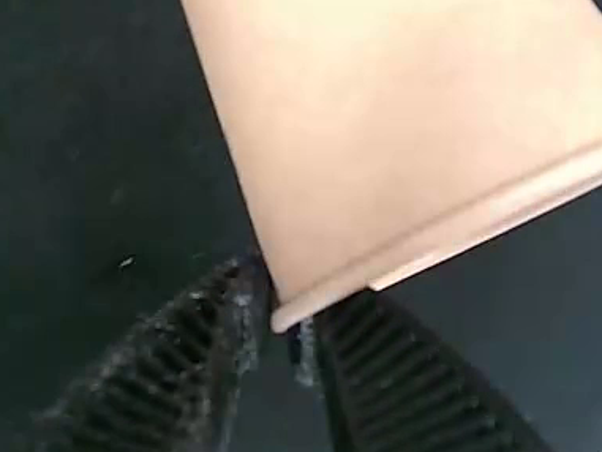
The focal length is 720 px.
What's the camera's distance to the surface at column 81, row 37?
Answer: Approx. 0.250 meters.
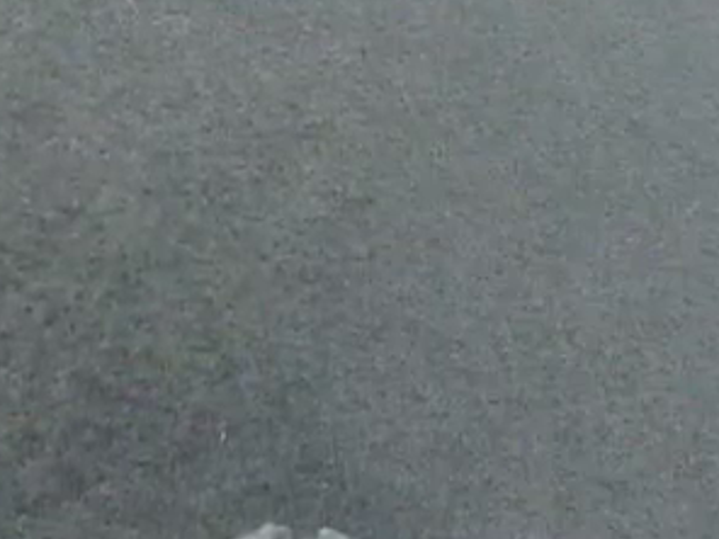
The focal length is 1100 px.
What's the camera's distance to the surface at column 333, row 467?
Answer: Approx. 0.207 meters.
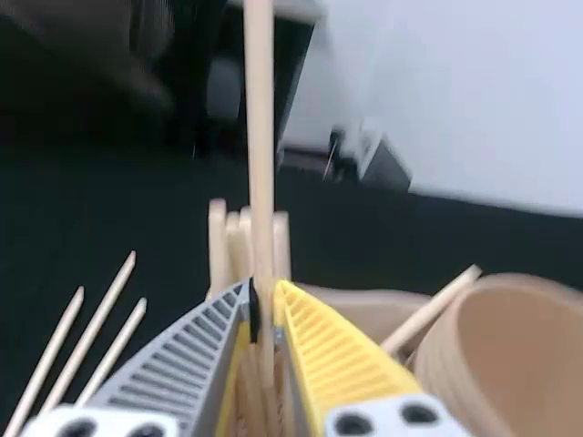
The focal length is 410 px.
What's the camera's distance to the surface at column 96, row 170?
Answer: Approx. 0.397 meters.
